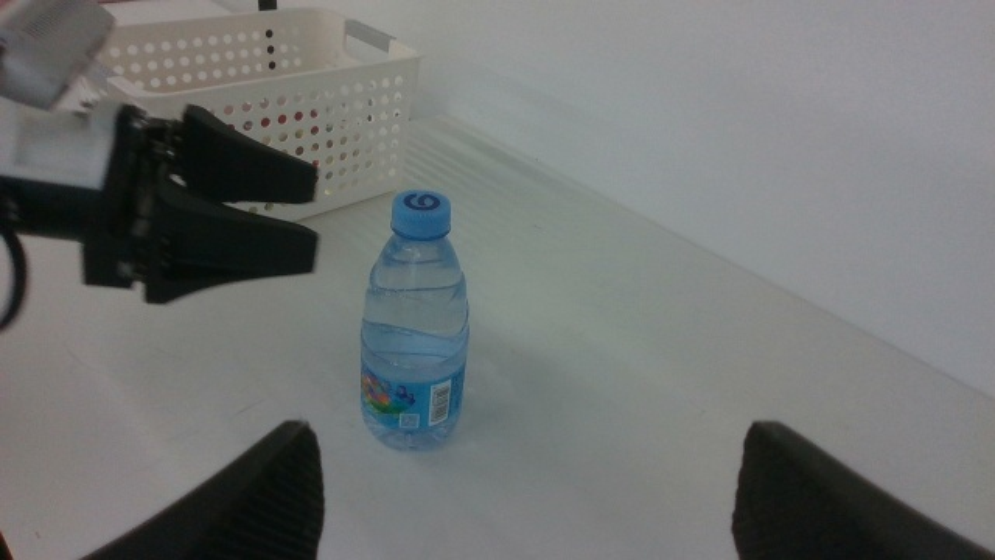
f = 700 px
lateral offset of the blue cap from the gripper fingers?
left 4.5 centimetres
How far forward must the end effector still travel before its fingertips draw even with the blue cap?
~24.9 centimetres
So if I just push forward from here, do I pass within 4 centimetres of the bottle? Reply YES or NO.
NO
